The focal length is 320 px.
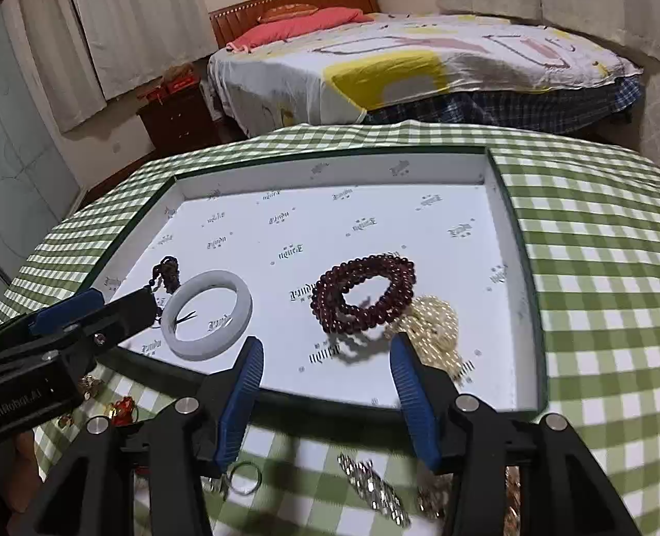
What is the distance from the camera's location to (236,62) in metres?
1.049

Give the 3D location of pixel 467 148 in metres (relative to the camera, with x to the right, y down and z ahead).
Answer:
(0.113, -0.098, 0.230)

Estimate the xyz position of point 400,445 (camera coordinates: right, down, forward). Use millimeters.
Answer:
(33, 82, 128)

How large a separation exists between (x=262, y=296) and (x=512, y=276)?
16.0cm

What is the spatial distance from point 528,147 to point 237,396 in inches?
16.02

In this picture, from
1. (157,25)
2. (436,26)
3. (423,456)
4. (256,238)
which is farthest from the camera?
(157,25)

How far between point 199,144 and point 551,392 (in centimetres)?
229.3

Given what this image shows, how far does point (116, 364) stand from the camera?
19.4 cm

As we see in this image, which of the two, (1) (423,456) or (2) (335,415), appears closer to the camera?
(1) (423,456)

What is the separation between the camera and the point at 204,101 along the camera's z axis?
5.855 feet

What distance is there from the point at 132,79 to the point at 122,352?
239.3 centimetres

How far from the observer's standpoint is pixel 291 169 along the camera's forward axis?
0.942 ft

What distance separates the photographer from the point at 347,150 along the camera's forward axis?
0.863 ft

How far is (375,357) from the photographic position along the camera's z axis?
0.163 m

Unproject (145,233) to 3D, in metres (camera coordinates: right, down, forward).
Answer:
(-0.192, -0.036, 0.290)

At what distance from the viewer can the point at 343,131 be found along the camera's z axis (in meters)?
0.410

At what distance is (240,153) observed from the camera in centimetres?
40.1

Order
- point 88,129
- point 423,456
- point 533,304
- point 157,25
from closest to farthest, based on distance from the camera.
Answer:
point 423,456, point 533,304, point 157,25, point 88,129

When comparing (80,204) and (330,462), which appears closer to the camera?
(330,462)

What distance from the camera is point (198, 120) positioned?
1.846 meters

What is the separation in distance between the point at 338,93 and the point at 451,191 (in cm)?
27.5

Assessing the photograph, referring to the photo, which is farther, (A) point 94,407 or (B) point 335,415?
(A) point 94,407

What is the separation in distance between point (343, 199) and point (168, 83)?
84.05 inches
